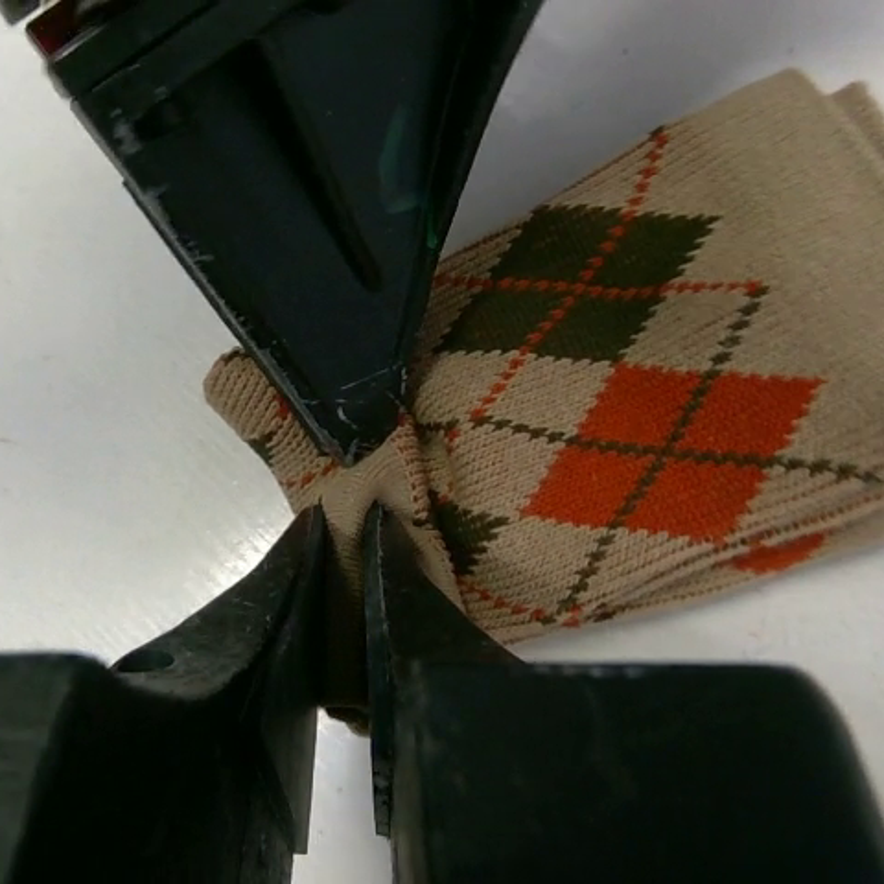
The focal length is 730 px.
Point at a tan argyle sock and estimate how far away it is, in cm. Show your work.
Pixel: (678, 391)
Opposite edges: (527, 217), (722, 589)
Apparent span = sqrt((722 - 527)^2 + (589 - 217)^2) = 420 px
True span: about 8.1 cm
Depth = focal length * true span / apparent span = 730 * 8.1 / 420 = 14.1 cm
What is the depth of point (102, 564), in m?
0.183
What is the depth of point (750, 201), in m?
0.133
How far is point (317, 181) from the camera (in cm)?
10.4
